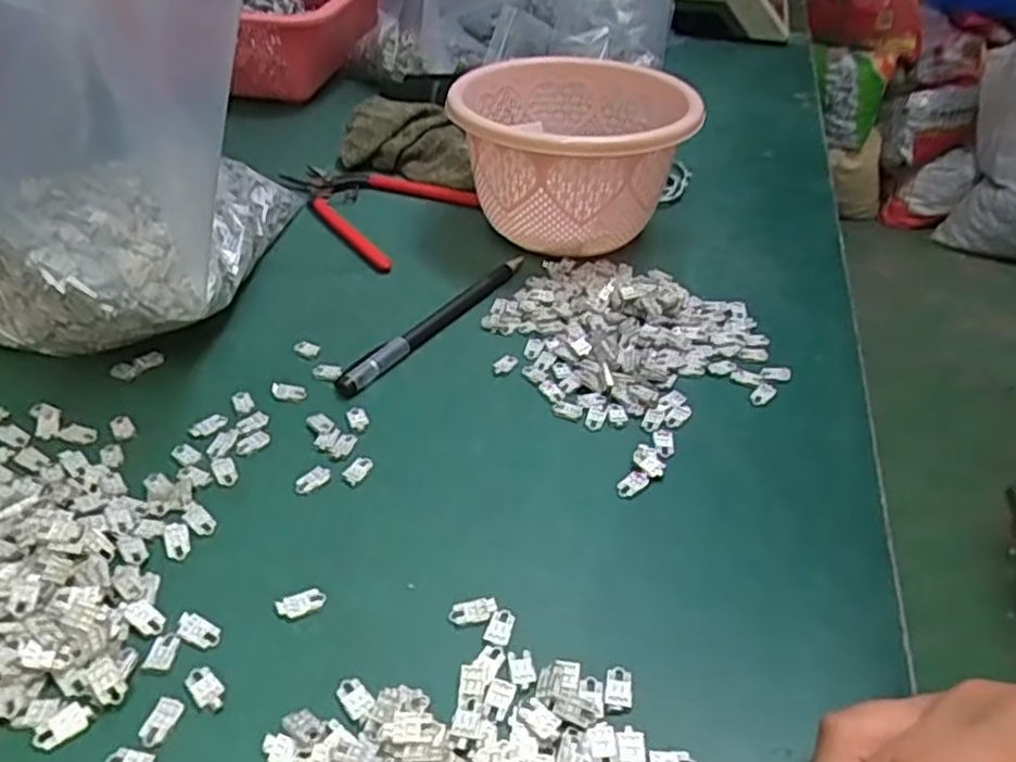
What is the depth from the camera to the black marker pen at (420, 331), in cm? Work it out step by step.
Edge pixels: (337, 392), (519, 256)
Real size parallel to the image plane ≈ 12.4 cm
Size in the image = √((519 - 337)² + (392 - 256)²) = 227 px
Focal length ≈ 730 px
Distance from the camera = focal length × real size / size in the image = 730 × 12.4 / 227 = 39.9 cm
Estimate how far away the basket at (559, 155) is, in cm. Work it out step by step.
Edge pixels: (446, 110), (706, 110)
Real size parallel to the image plane ≈ 16.4 cm
Size in the image = 706 - 446 = 260 px
Distance from the camera = focal length × real size / size in the image = 730 × 16.4 / 260 = 46.0 cm
